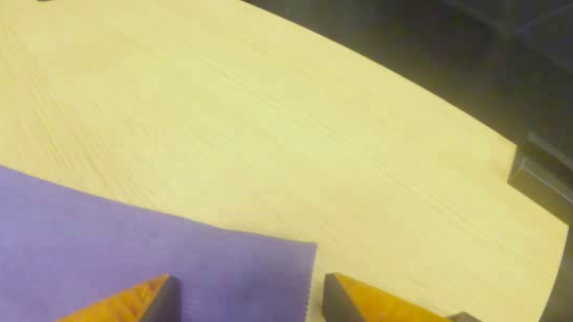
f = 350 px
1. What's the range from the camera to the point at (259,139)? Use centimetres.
About 20.7 cm.
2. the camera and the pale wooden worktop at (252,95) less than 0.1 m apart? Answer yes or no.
No
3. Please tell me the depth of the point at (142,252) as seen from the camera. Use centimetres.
Somewhere near 14.9 cm.
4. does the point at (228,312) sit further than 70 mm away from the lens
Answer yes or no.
Yes
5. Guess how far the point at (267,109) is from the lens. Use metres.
The depth is 0.224 m.
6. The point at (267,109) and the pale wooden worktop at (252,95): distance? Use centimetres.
Just about 1.8 cm.
